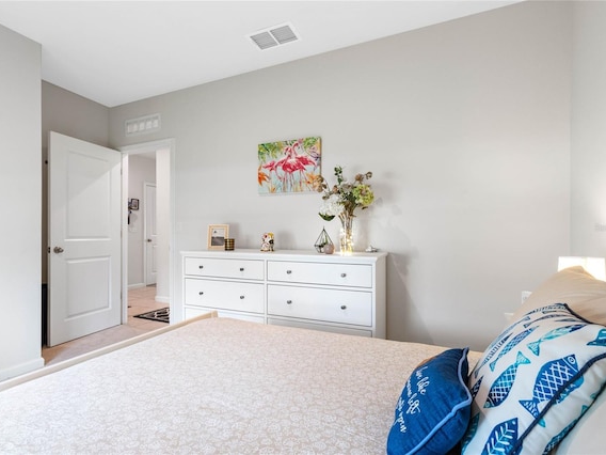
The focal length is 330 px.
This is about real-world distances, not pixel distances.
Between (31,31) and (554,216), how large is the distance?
13.4 feet

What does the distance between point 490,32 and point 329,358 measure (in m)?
2.53

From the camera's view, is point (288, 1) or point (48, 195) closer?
point (288, 1)

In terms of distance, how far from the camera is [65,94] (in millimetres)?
3453

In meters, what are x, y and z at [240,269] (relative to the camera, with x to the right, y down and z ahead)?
(-0.52, 0.35, 2.70)

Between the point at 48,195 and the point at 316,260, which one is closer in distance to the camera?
the point at 316,260

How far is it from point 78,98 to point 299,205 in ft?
9.41

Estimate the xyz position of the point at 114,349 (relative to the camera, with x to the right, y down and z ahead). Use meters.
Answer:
(-0.84, 0.55, 1.43)

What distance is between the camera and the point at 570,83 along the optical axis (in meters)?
2.19

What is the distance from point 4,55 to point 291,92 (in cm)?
226

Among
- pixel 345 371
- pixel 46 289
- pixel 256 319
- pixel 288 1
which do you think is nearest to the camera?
pixel 345 371

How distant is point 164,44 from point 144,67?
1.67 ft

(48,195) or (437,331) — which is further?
(48,195)

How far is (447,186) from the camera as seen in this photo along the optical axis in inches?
98.5

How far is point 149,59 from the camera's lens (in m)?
2.91

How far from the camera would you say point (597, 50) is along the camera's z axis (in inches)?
66.7

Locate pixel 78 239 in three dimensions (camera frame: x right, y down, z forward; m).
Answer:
(-2.34, 0.13, 3.31)

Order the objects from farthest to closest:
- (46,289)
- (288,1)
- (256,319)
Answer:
(46,289) → (256,319) → (288,1)

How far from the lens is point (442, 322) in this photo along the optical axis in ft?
8.27

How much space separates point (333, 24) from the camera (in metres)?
2.50

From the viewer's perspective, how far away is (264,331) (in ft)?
5.51

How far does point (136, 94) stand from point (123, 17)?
1.41 meters

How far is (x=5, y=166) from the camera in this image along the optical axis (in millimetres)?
2388
